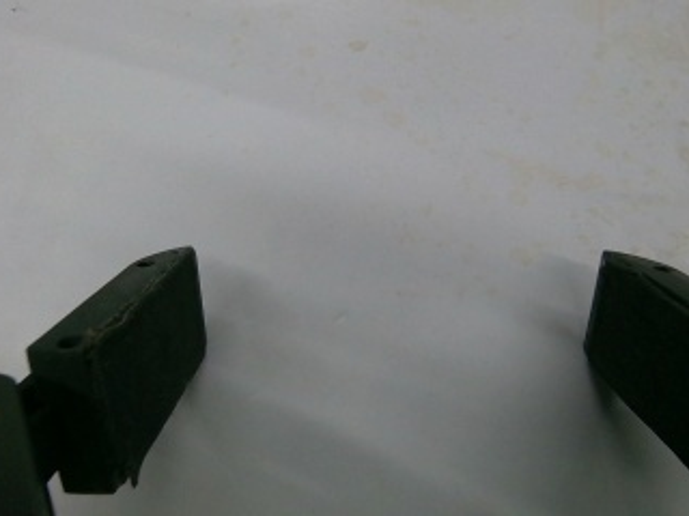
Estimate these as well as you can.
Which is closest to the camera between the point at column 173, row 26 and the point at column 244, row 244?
the point at column 244, row 244
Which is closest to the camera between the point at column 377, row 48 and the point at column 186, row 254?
the point at column 186, row 254
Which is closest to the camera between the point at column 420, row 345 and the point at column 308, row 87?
the point at column 420, row 345
